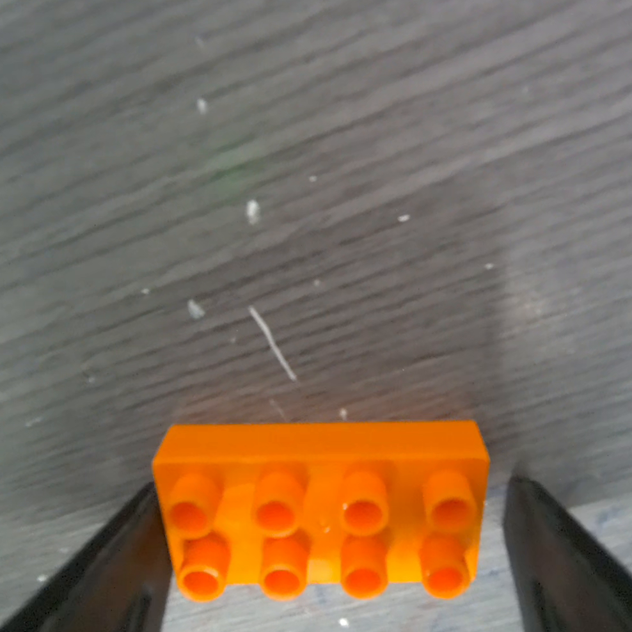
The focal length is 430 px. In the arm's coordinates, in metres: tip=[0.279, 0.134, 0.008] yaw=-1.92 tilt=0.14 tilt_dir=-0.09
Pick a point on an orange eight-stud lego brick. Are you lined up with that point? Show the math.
Orange eight-stud lego brick: at (322, 506)
Going straight down, the gripper lands at: (358, 500)
Error right in the image ≈ -0.007 m
Error up in the image ≈ 0.010 m
Image right, in the arm's axes = (cos(yaw), sin(yaw)) = (cos(-1.92), sin(-1.92)) = (-0.342, -0.940)
Image up, in the arm's axes = (-sin(yaw), cos(yaw)) = (0.940, -0.342)
Move = error right · image right + error up · image up = -0.007 · (-0.342, -0.940) + 0.010 · (0.940, -0.342) = (0.012, 0.003) m
Goal = tip + move = (0.279, 0.134) + (0.012, 0.003) = (0.291, 0.137) m
Distance to move = √(0.012² + 0.003²) = 0.012 m
Lined up (within 0.02 m)? 0.012 < 0.02, so yes
